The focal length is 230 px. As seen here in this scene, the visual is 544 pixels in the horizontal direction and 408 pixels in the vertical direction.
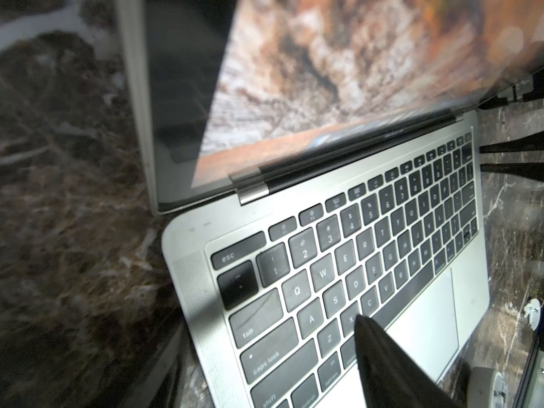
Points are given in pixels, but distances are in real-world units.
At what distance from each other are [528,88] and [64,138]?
342mm

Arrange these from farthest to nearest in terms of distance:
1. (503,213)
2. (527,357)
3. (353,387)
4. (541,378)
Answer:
(541,378)
(527,357)
(503,213)
(353,387)

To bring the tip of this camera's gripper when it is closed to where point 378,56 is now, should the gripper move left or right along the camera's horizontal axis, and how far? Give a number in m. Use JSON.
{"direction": "right", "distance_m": 0.026}

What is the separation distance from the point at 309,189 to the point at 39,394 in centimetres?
12.6

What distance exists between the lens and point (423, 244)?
0.614 feet

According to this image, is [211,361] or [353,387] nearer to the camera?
[211,361]

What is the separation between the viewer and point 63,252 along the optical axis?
0.254 ft

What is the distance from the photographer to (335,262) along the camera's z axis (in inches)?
5.30

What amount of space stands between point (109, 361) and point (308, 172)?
0.371 feet

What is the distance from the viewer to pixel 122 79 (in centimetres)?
8.1

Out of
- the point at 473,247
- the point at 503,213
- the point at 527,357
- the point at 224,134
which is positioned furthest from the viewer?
the point at 527,357

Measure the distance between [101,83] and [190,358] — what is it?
0.104m

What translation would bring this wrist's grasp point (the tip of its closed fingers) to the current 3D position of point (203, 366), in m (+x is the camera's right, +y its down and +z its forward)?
(-0.028, 0.015, 0.000)

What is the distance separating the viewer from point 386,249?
161mm

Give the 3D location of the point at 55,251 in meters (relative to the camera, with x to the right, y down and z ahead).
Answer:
(-0.072, 0.015, 0.076)

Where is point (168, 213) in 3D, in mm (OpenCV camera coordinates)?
(-42, 3, 92)

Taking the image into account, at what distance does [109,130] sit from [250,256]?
71 millimetres

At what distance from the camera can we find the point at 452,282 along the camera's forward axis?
0.723 feet

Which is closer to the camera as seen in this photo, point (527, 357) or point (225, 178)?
point (225, 178)

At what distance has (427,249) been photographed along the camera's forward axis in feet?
0.629

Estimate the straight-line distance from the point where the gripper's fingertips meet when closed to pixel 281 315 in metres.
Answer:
0.020

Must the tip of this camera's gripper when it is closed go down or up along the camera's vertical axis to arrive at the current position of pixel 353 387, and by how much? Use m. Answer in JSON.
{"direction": "down", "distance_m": 0.062}

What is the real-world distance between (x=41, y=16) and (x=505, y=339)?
22.08 inches

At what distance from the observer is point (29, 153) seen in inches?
2.78

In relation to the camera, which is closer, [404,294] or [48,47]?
[48,47]

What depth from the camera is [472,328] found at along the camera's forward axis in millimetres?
254

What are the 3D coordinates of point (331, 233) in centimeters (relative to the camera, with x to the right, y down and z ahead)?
(3.4, 1.5, 13.2)
